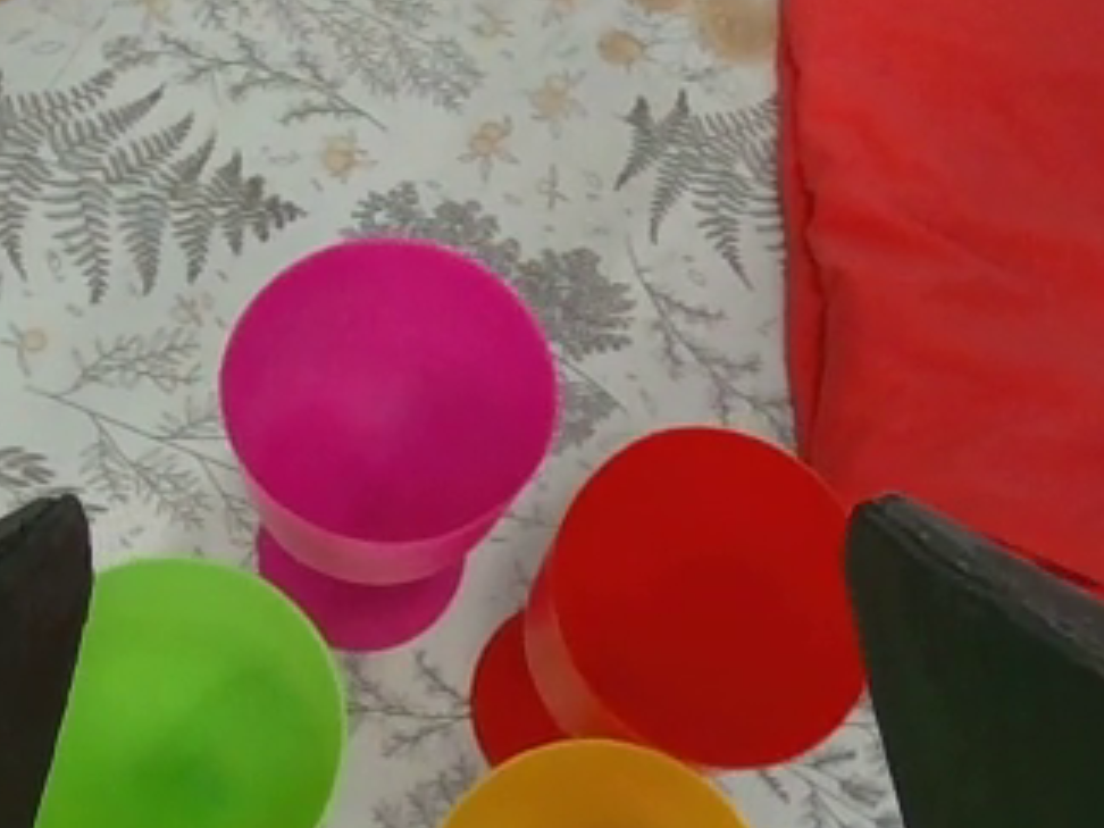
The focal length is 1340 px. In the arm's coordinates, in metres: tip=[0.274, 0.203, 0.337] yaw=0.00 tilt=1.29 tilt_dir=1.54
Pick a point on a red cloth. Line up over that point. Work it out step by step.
Red cloth: pixel (1034, 339)
Going straight down, the gripper lands at: (378, 804)
Offset right in the picture: about 0.244 m
Offset up in the picture: about 0.167 m
Picture right, in the arm's axes = (cos(yaw), sin(yaw)) = (cos(0.00), sin(0.00)) = (1.000, 0.000)
Picture up, in the arm's axes = (-sin(yaw), cos(yaw)) = (0.000, 1.000)
Move = offset right * picture right + offset up * picture up = 0.244 * (1.000, 0.000) + 0.167 * (0.000, 1.000) = (0.244, 0.167) m
New position = tip + move = (0.274, 0.203) + (0.244, 0.167) = (0.518, 0.370) m
Distance to move = sqrt(0.244^2 + 0.167^2) = 0.296 m
Lined up before the move (within 0.02 m)? 0.296 >= 0.02, so no
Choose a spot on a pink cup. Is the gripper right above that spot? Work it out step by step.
Pink cup: pixel (390, 400)
Going straight down, the gripper lands at: (378, 804)
Offset right in the picture: about -0.002 m
Offset up in the picture: about 0.107 m
Picture right, in the arm's axes = (cos(yaw), sin(yaw)) = (cos(0.00), sin(0.00)) = (1.000, 0.000)
Picture up, in the arm's axes = (-sin(yaw), cos(yaw)) = (0.000, 1.000)
Move = offset right * picture right + offset up * picture up = -0.002 * (1.000, 0.000) + 0.107 * (0.000, 1.000) = (-0.002, 0.107) m
New position = tip + move = (0.274, 0.203) + (-0.002, 0.107) = (0.272, 0.310) m
Distance to move = sqrt((-0.002)^2 + 0.107^2) = 0.107 m
Lined up (within 0.02 m)? 0.107 >= 0.02, so no
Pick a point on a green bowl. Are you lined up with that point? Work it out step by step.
Green bowl: pixel (195, 775)
Going straight down, the gripper lands at: (378, 804)
Offset right in the picture: about -0.050 m
Offset up in the picture: about -0.004 m
Picture right, in the arm's axes = (cos(yaw), sin(yaw)) = (cos(0.00), sin(0.00)) = (1.000, 0.000)
Picture up, in the arm's axes = (-sin(yaw), cos(yaw)) = (0.000, 1.000)
Move = offset right * picture right + offset up * picture up = -0.050 * (1.000, 0.000) + (-0.004) * (0.000, 1.000) = (-0.050, -0.004) m
New position = tip + move = (0.274, 0.203) + (-0.050, -0.004) = (0.224, 0.199) m
Distance to move = sqrt((-0.050)^2 + (-0.004)^2) = 0.050 m
Lined up (within 0.02 m)? 0.050 >= 0.02, so no
